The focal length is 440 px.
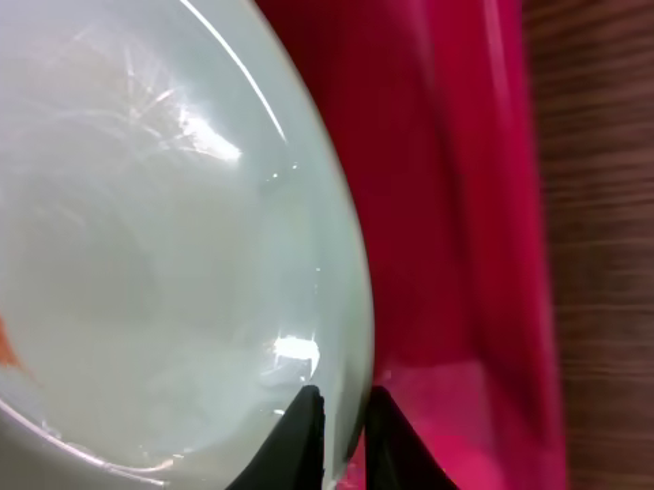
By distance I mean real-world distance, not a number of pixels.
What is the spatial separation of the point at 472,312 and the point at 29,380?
138mm

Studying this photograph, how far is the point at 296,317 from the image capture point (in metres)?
0.110

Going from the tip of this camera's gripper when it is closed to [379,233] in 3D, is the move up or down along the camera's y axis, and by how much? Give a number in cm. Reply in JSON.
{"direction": "up", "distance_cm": 3.7}

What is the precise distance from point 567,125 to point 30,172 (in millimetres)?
125

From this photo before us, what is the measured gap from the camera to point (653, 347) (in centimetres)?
8.6

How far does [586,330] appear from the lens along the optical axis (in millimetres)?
89

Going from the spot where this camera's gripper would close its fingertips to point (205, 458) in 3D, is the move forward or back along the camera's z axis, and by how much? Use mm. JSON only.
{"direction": "forward", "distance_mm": 39}

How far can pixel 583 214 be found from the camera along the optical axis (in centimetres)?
8.1

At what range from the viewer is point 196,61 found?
0.310ft

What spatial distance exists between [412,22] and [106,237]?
91 millimetres

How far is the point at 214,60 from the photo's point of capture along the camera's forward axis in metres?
0.093

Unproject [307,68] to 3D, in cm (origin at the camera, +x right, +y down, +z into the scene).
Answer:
(-0.4, -3.5, 8.8)

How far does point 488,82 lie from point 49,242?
0.382 ft

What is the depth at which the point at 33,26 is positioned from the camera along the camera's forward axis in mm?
102

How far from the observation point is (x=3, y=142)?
0.115m

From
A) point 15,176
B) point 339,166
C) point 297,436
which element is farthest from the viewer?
point 15,176

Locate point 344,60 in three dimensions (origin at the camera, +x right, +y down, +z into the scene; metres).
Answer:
(0.003, -0.036, 0.085)

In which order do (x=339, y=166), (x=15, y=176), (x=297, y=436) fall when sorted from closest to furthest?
(x=297, y=436) < (x=339, y=166) < (x=15, y=176)

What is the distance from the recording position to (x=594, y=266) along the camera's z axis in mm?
84

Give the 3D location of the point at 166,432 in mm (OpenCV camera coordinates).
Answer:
(-48, 56, 135)

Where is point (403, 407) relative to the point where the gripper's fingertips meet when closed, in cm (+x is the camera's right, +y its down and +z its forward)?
(1.6, 0.6, 1.4)

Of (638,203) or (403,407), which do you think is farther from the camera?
(403,407)

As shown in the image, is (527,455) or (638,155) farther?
(527,455)

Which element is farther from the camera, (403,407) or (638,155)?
(403,407)

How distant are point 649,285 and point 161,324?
0.115 m

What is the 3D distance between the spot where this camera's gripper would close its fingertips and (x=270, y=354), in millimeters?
28

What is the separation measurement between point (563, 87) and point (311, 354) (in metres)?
0.080
